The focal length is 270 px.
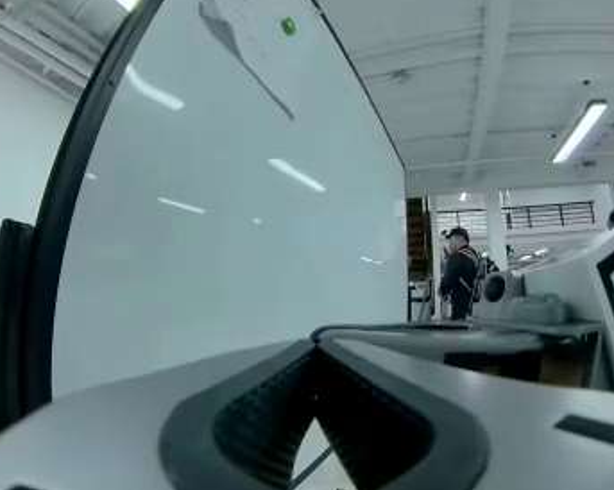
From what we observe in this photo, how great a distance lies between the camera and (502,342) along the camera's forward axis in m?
0.102

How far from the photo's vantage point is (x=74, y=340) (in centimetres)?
13.6

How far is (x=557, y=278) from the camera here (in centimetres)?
11.4

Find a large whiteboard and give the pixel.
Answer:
(210, 206)

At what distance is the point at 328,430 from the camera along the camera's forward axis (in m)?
0.101
